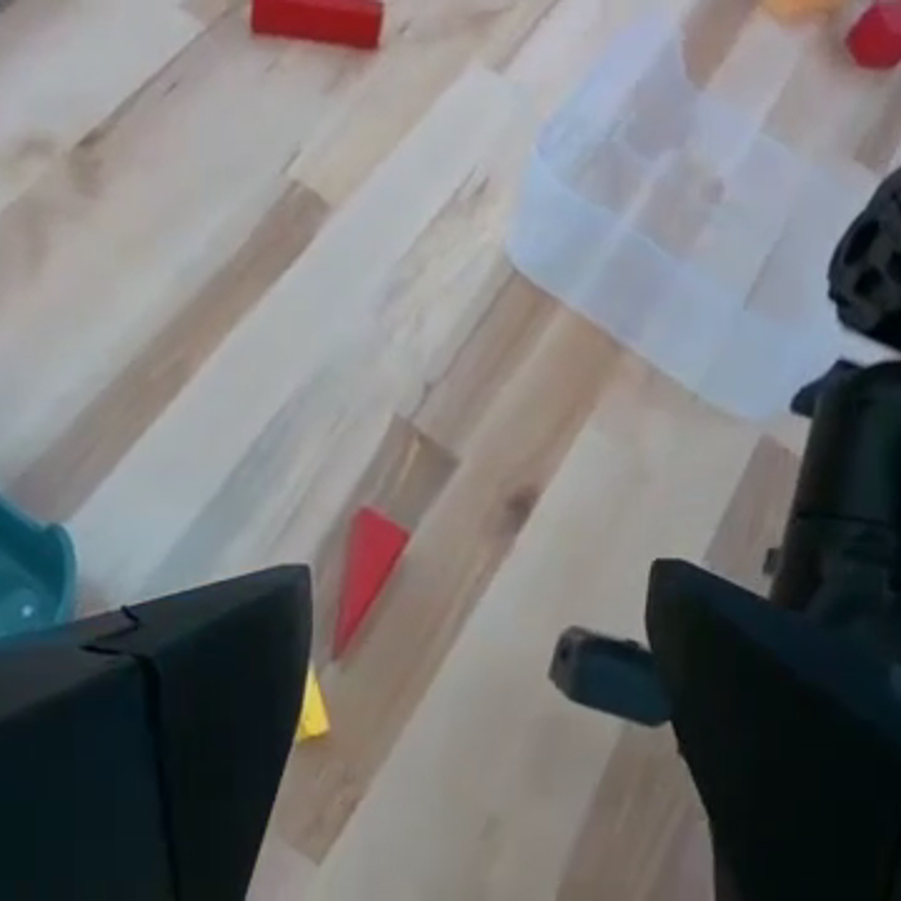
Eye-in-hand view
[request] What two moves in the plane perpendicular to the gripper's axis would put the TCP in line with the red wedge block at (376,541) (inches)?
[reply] left by 0.9 in, then down by 4.3 in
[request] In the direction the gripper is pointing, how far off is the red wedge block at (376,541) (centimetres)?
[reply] ~24.5 cm
